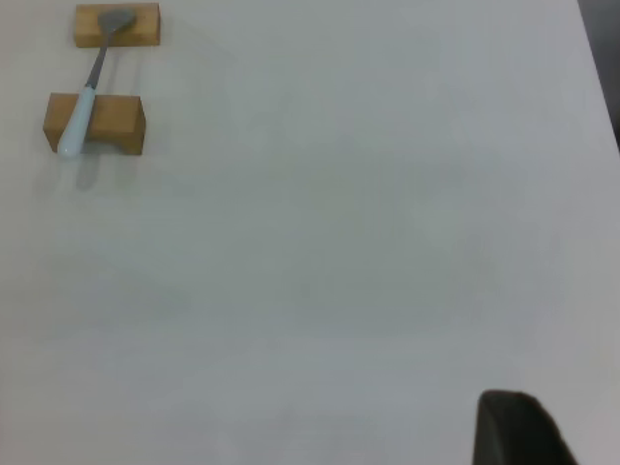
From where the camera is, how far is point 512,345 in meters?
0.488

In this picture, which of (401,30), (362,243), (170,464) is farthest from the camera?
(401,30)

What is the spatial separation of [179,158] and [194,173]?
15 mm

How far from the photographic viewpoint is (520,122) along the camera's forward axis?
564 mm

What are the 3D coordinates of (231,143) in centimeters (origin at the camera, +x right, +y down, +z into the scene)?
(-5.3, -6.0, 54.8)

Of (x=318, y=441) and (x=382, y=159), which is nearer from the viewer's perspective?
(x=318, y=441)

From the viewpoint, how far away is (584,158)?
552 millimetres

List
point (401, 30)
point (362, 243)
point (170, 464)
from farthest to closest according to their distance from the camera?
point (401, 30) → point (362, 243) → point (170, 464)

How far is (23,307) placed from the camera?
0.487 meters

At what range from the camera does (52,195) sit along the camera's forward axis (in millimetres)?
525

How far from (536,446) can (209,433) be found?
0.372 meters

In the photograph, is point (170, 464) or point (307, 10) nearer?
point (170, 464)

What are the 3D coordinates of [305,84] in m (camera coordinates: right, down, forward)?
(-0.003, -0.104, 0.573)

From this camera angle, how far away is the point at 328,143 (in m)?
0.551

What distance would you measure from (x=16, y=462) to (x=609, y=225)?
0.384 m

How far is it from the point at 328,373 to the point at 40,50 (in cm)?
31.5

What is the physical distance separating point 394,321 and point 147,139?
20.7 cm

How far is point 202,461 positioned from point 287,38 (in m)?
0.308

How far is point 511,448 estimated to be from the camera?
104 mm

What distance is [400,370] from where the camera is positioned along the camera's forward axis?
478mm

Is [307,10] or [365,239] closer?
[365,239]

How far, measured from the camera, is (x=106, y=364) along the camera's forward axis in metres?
0.473

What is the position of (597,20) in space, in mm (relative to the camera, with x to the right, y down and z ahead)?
(367, -272, 1072)
